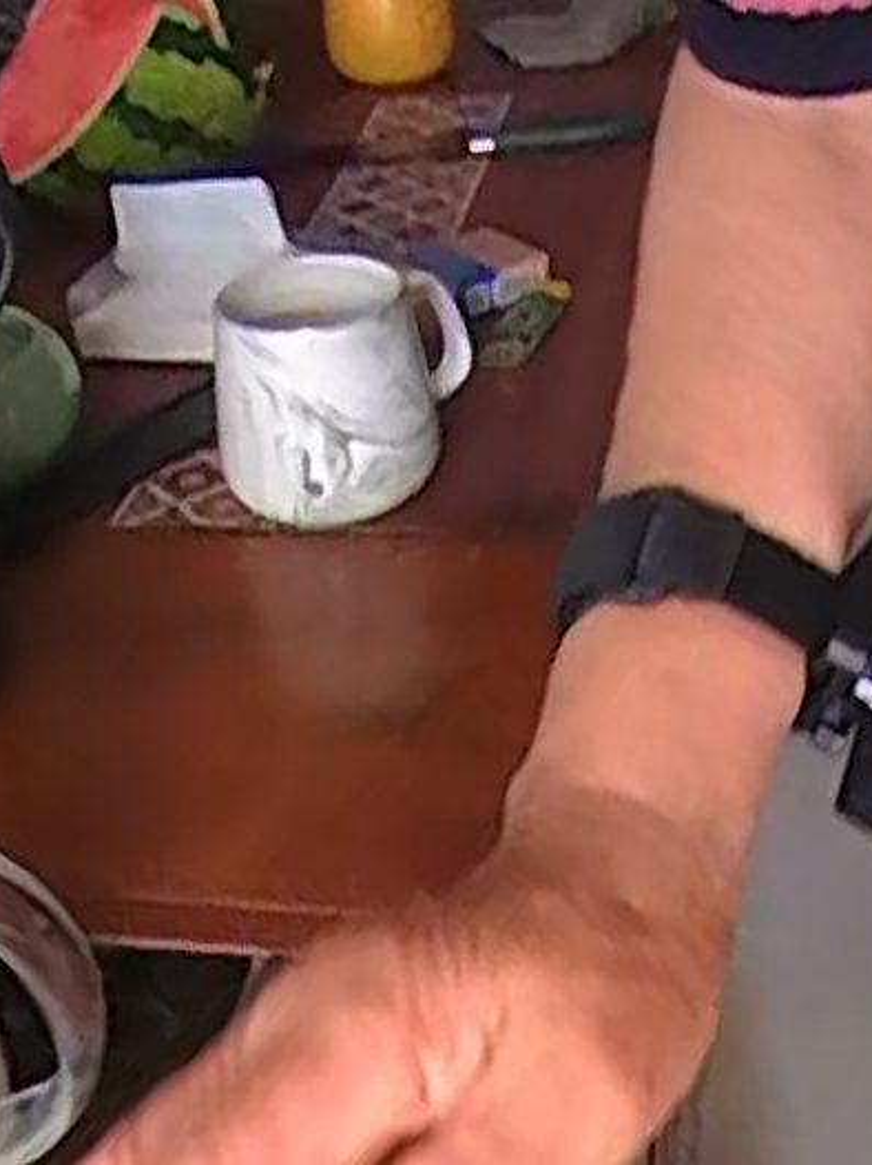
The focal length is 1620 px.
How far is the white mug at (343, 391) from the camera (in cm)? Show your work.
Edge pixels: (343, 252), (343, 527)
Physical span ≈ 11.7 cm
Span in the image = 527 - 252 = 275 px
Depth = focal length * physical span / span in the image = 1620 * 11.7 / 275 = 68.9 cm
